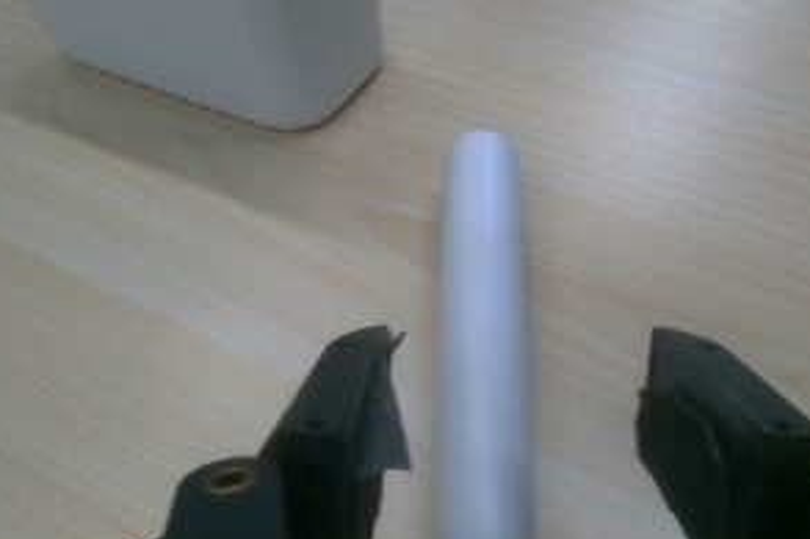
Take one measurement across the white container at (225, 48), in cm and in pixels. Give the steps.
Actual span ≈ 12.4 cm
Edges: (87, 64), (380, 64)
Span in pixels = 380 − 87 = 293 px
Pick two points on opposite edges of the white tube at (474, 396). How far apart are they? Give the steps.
Actual span ≈ 2.3 cm
Edges: (440, 396), (529, 396)
Span in pixels = 529 − 440 = 89 px
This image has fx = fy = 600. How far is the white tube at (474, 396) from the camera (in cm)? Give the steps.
Distance = focal length × actual span / span in pixels = 600 × 2.3 / 89 = 15.5 cm
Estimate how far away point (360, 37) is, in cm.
23.0
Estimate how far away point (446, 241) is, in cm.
18.8
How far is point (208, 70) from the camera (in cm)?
21.9
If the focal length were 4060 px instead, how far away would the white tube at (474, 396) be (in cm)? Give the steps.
Distance = focal length × actual span / span in pixels = 4060 × 2.3 / 89 = 104.9 cm
